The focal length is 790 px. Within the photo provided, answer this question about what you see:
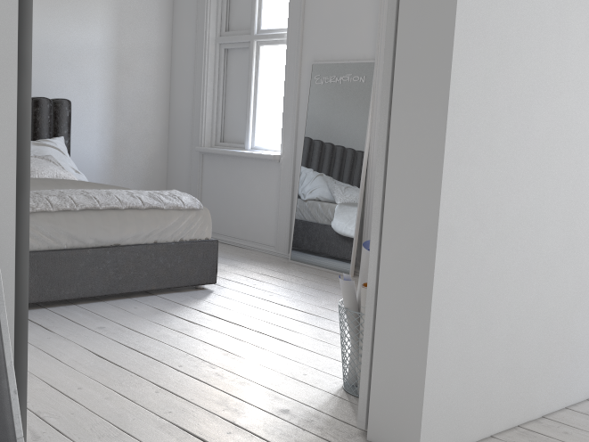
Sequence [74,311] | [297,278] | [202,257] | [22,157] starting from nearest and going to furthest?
1. [22,157]
2. [74,311]
3. [202,257]
4. [297,278]

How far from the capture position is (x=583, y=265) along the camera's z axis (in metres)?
3.10

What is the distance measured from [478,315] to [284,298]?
2294 millimetres

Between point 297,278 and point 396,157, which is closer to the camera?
point 396,157

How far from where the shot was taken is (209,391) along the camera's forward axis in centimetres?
309

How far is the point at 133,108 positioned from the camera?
7316mm

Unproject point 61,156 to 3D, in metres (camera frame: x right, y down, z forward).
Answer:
(-1.79, -0.50, 6.09)

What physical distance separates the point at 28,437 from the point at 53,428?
0.11 meters

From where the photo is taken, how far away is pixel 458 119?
8.01 ft

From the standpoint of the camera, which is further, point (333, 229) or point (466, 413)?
point (333, 229)

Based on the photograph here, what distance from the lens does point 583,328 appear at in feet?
10.4

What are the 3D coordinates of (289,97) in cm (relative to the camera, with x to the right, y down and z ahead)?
(-4, -98, 629)

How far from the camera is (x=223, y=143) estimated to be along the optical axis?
713 cm

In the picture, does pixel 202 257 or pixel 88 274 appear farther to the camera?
pixel 202 257

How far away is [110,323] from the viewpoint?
13.2 ft

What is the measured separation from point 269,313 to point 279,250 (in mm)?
2011

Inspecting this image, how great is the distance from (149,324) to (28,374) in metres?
0.95

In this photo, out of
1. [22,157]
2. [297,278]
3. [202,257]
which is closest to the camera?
[22,157]

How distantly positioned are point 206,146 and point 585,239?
15.1 feet

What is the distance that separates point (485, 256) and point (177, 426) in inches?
47.2

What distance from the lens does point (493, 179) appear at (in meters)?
2.61

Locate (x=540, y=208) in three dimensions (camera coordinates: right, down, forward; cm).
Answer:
(88, -5, 283)

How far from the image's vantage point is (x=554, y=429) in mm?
2902
